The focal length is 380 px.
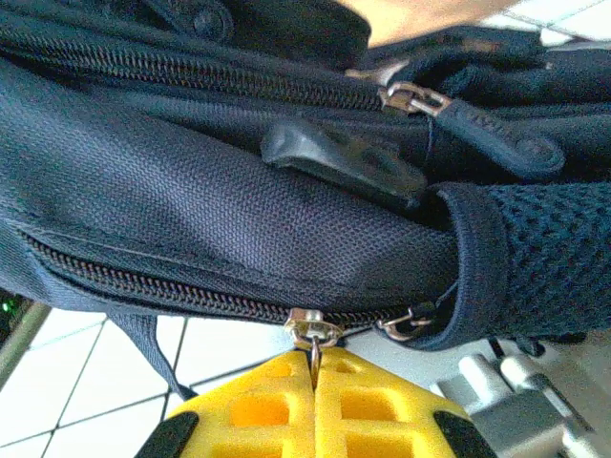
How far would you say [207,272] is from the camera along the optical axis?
85 millimetres

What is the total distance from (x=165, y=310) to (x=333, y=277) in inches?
1.65

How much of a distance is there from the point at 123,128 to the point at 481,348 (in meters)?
0.174

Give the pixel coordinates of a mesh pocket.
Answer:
(554,248)

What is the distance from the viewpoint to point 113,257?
0.270 ft

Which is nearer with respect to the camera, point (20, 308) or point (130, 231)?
point (130, 231)

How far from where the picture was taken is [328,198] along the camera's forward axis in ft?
0.279

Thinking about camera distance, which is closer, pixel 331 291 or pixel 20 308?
pixel 331 291

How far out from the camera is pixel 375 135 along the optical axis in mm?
109

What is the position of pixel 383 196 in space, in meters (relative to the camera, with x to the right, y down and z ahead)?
(0.018, -0.009, 0.088)

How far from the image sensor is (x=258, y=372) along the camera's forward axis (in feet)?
0.257

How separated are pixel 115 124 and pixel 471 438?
0.089 metres

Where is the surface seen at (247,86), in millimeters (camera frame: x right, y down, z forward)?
(-16, -41, 104)

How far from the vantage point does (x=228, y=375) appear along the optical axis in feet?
0.779

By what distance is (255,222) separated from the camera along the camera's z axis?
0.082 meters

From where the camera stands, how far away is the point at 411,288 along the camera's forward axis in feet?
0.293

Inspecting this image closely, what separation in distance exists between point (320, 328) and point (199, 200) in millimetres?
41

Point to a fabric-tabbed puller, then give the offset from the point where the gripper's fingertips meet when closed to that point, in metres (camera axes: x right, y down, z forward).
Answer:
(477, 118), offset (0.048, -0.068, 0.016)

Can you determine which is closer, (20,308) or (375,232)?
(375,232)
